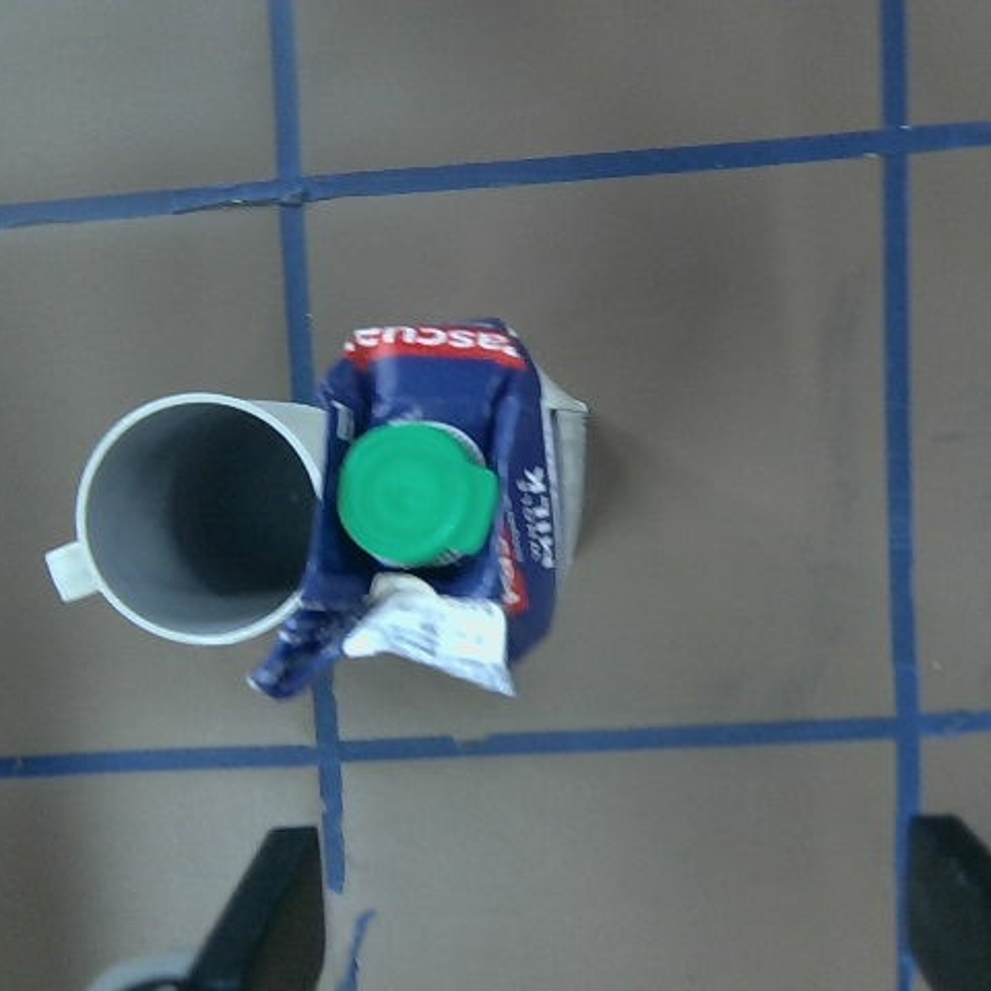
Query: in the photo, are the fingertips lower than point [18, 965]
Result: No.
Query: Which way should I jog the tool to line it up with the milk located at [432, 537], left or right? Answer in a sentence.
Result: From the hand's current position, the milk located at [432, 537] is to the left.
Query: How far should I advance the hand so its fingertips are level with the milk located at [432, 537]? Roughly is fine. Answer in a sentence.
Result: The approach depth from the fingertips to the milk located at [432, 537] is about 2 inches.
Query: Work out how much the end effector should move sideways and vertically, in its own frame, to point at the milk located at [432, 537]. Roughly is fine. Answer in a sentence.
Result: In the tool frame, pointing the fingers straight at the milk located at [432, 537] calls for a shift of 1 inch left and 2 inches up.
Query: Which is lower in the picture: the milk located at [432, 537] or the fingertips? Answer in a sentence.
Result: The fingertips are lower in the picture.
